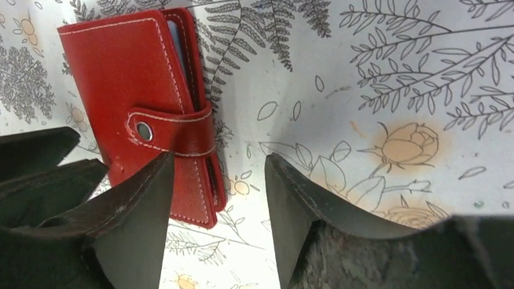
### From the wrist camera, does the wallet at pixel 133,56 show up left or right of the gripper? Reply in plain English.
To center on the wallet at pixel 133,56, the arm must translate left.

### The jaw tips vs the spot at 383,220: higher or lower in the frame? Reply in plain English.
In the frame, the jaw tips appear higher than the spot at 383,220.

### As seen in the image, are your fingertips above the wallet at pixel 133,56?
No.

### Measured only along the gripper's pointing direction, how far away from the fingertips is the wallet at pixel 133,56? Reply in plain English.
Along where the gripper points, the separation between its tips and the wallet at pixel 133,56 is 3.0 cm.

